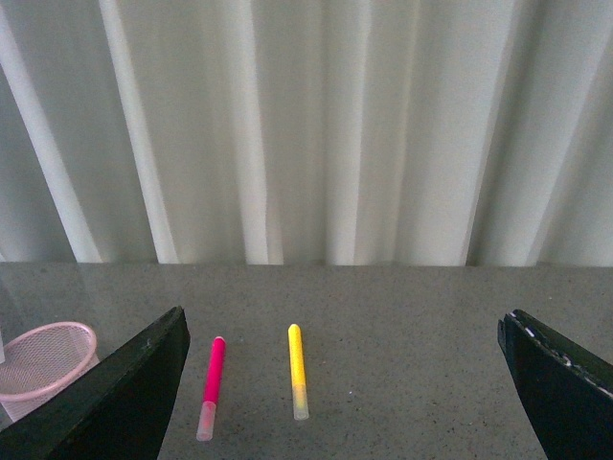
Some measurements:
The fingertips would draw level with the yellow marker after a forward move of 23.4 cm.
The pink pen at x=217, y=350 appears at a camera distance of 46.3 cm.
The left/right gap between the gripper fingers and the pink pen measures 11.7 cm left.
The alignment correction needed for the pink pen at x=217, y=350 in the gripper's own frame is 11.7 cm left and 28.4 cm down.
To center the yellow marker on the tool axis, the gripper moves 2.0 cm left and 28.1 cm down.
